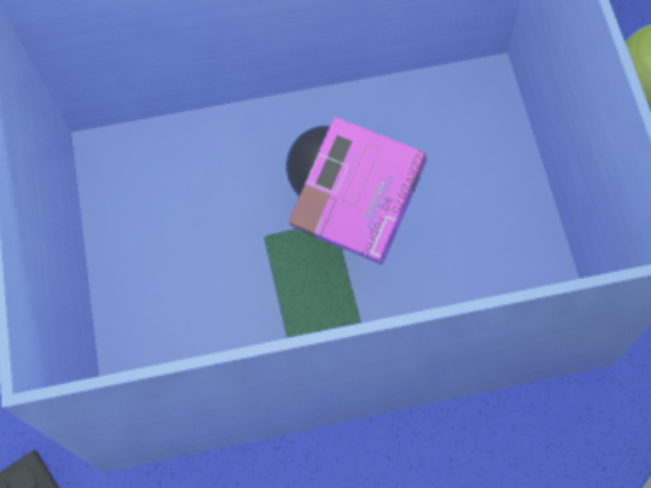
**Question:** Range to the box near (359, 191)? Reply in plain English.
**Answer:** It's 71.0 centimetres away.

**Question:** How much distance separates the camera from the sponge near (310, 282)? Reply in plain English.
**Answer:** 75.0 centimetres or so.

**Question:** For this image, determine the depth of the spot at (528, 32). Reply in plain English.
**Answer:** It's 77.9 centimetres away.

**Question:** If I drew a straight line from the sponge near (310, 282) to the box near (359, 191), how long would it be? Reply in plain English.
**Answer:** About 8.8 centimetres.

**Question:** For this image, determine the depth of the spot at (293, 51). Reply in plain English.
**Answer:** Approximately 79.0 centimetres.

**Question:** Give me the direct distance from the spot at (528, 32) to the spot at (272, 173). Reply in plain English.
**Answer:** Somewhere around 24.2 centimetres.

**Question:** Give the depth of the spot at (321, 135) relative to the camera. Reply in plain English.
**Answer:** Somewhere near 75.6 centimetres.

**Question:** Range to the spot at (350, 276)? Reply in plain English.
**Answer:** Its depth is about 77.9 centimetres.

